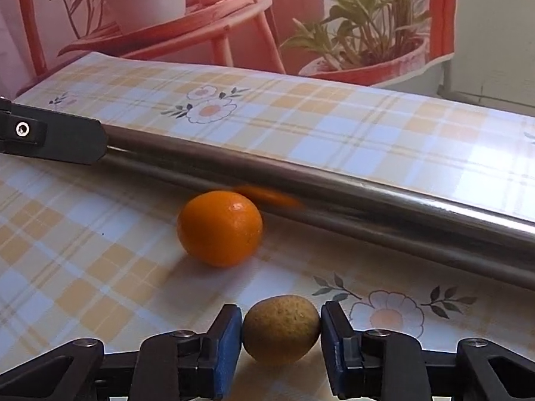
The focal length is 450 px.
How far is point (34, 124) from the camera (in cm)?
14.1
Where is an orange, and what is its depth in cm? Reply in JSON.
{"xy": [219, 228], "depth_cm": 19.6}
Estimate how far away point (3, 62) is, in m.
0.567
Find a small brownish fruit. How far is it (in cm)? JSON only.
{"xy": [281, 330], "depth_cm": 13.7}
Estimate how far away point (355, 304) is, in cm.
18.3
